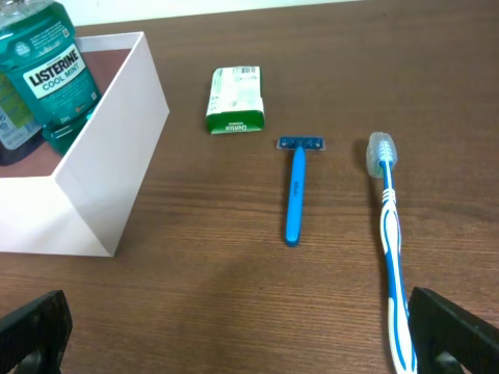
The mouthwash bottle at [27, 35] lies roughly 28.5 cm from the fingertips.
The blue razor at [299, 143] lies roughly 23.6 cm from the fingertips.
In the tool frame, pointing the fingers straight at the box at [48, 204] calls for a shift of 11.7 cm left and 2.8 cm down.
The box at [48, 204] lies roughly 16.8 cm from the fingertips.
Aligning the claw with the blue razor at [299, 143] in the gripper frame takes 6.2 cm right and 2.2 cm down.
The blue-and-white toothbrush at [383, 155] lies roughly 22.0 cm from the fingertips.
